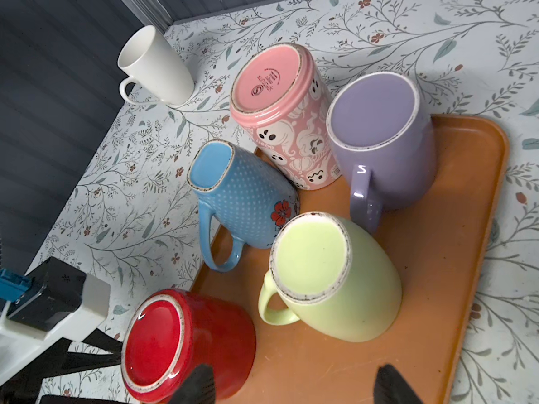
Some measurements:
is the pink mug at (281, 97) down or up from the blue dotted mug at (245, 194) in the frame
up

Based on the image, is the pink mug at (281, 97) more than 9.8cm across? True or false?
false

When the pink mug at (281, 97) is moved to the red mug at (188, 329), does it go right or left in the photo?
left

The purple mug at (378, 122) is fixed in place; which horizontal direction should the red mug at (188, 329) be shifted to reach it?
right

In this gripper camera view, is the purple mug at (378, 122) narrow enough to fit between fingers that open to 20cm? True or false?
true

Someone wants to drag the blue dotted mug at (245, 194) to the purple mug at (378, 122). Do they drag it right or left in the picture?
right

